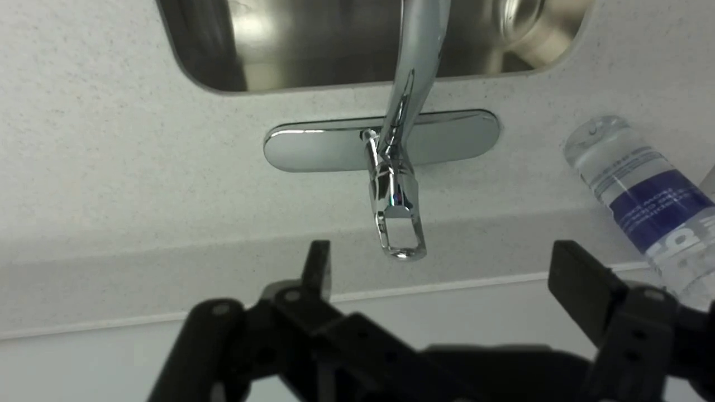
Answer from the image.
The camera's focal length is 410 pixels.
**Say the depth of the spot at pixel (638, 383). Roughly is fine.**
8 cm.

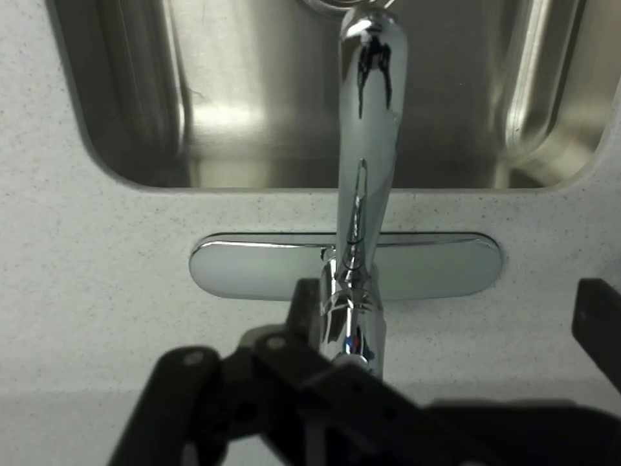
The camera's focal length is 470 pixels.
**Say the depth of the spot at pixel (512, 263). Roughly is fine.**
39 cm.

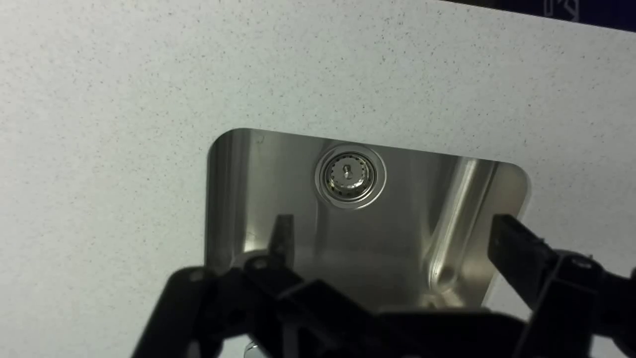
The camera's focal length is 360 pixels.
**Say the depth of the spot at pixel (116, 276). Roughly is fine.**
47 cm.

